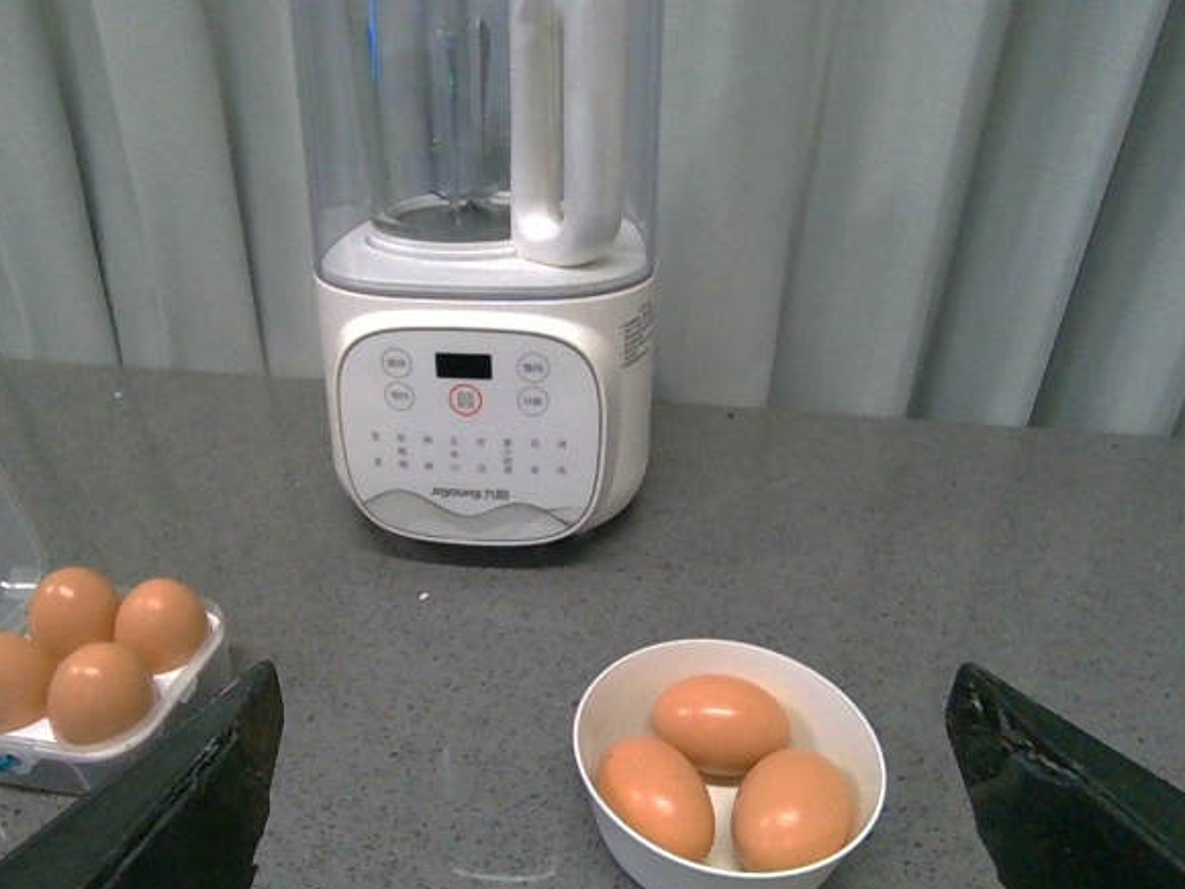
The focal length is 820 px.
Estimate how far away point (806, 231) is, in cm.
66.1
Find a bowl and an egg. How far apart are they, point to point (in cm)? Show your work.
Bowl: at (709, 887), depth ≈ 28.8 cm
Egg: at (646, 781), depth ≈ 31.3 cm
Gap across the image ≈ 3.5 cm
Depth gap = 31.3 - 28.8 = 2.5 cm
Distance = √(gap across the image² + depth gap²) = √(3.5² + 2.5²) = 4.3 cm
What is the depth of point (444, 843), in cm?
33.9
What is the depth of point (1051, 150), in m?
0.598
